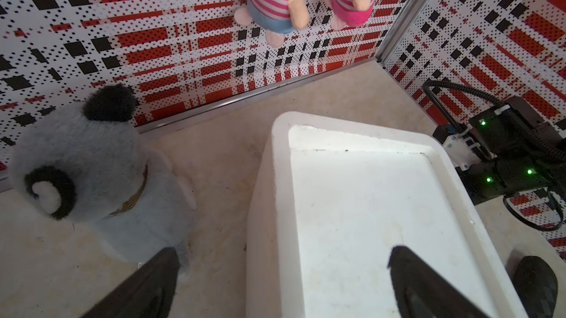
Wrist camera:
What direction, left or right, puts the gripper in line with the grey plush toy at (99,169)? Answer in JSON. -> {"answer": "left"}
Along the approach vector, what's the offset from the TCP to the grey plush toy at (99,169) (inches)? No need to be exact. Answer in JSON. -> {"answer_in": 4}
